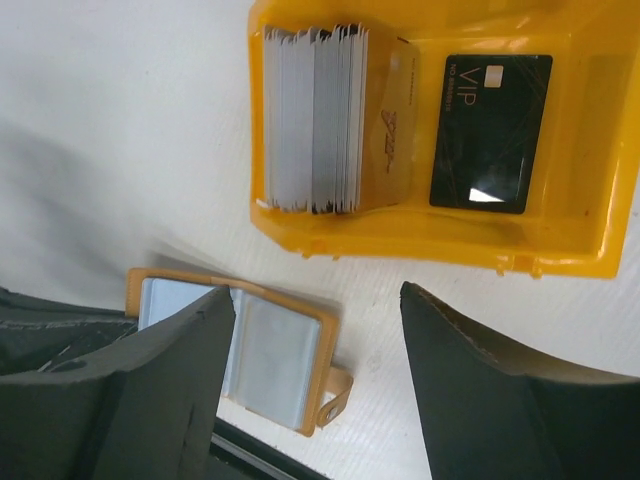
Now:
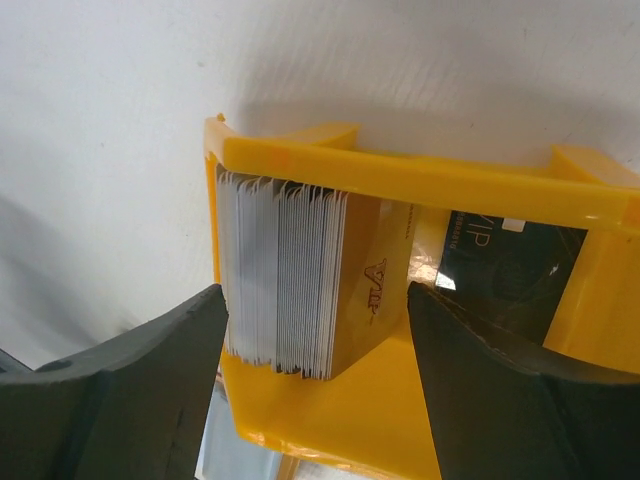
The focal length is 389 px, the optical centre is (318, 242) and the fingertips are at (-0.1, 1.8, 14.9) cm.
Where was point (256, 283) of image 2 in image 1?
[294, 129]
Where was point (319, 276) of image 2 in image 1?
[348, 109]
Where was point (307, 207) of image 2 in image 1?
[337, 46]
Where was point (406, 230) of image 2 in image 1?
[409, 95]
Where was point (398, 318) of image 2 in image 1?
[408, 186]
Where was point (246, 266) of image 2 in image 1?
[287, 114]
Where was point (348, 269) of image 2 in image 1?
[370, 102]
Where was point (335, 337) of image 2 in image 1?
[362, 165]
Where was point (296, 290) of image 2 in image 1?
[329, 127]
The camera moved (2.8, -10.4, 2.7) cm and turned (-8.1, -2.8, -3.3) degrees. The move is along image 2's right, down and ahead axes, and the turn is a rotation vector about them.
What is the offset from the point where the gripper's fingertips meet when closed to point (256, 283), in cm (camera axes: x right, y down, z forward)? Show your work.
In image 1: (294, 129)
Lens distortion: small
Without the rotation = (294, 129) rotated by (8.1, 2.8, 3.3) degrees = (321, 66)
Parallax in y = 66 − 283 = -217 px
Pixels from centre = 66 − 242 = -176 px
Depth = (focal length × move down − pixels from centre × move ahead) / parallax = (389 × (-10.4) − (-176) × 2.7) / (-217) = (-4045.6 − (-475.2)) / (-217) = -3570.4 / (-217) = 16.5 cm
Right of the camera = (x − centre x) × depth / focal length = (256 − 318) × 16.5 / 389 = -2.6 cm
Down from the camera = (y − centre y) × depth / focal length = (283 − 242) × 16.5 / 389 = 1.7 cm
From the fingertips = (right, down, depth) − fingertips = (-2.6, 1.7, 16.5) − (-0.1, 1.8, 14.9) = (-2.5, -0.1, 1.6) cm
Is that point where the fingertips would close? maybe
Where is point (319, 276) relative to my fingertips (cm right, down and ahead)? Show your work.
In image 1: (348, 109)
Lens distortion: small
Without the rotation = (348, 109) rotated by (8.1, 2.8, 3.3) degrees = (379, 46)
Parallax in y = 46 − 276 = -230 px
Pixels from centre = 46 − 242 = -196 px
Depth = (focal length × move down − pixels from centre × move ahead) / parallax = (389 × (-10.4) − (-196) × 2.7) / (-230) = (-4045.6 − (-529.2)) / (-230) = -3516.4 / (-230) = 15.3 cm
Right of the camera = (x − centre x) × depth / focal length = (319 − 318) × 15.3 / 389 = 0.0 cm
Down from the camera = (y − centre y) × depth / focal length = (276 − 242) × 15.3 / 389 = 1.3 cm
From the fingertips = (right, down, depth) − fingertips = (0.0, 1.3, 15.3) − (-0.1, 1.8, 14.9) = (0.1, -0.5, 0.4) cm
Is that point where the fingertips would close? maybe
